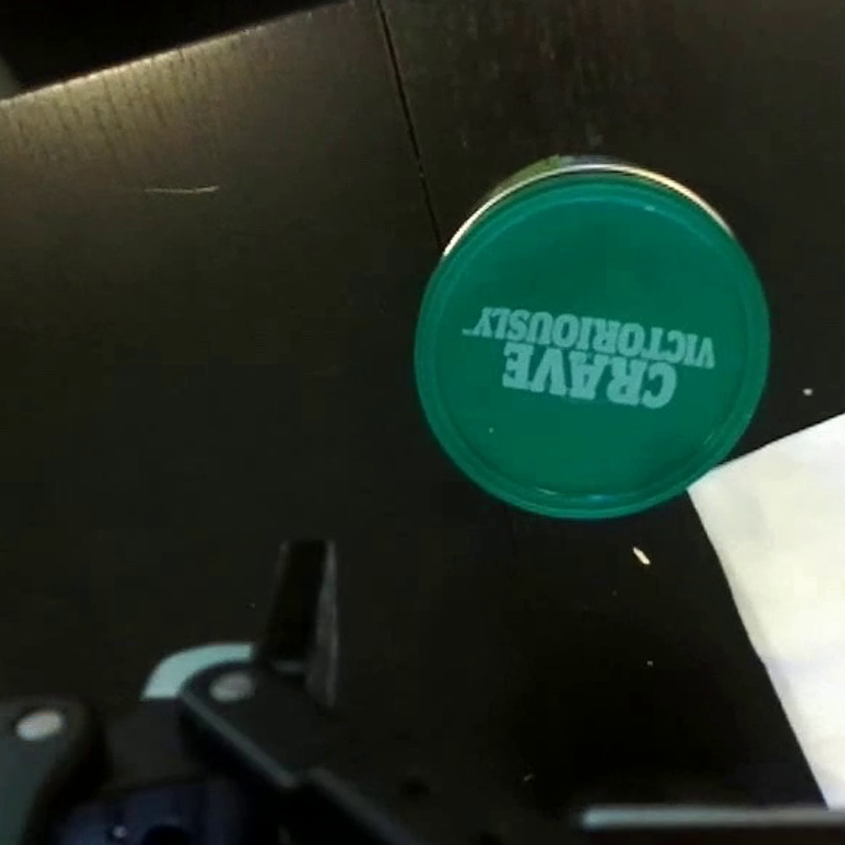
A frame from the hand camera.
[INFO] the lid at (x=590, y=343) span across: 8.9 centimeters.
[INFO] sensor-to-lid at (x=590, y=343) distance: 26.9 centimeters.
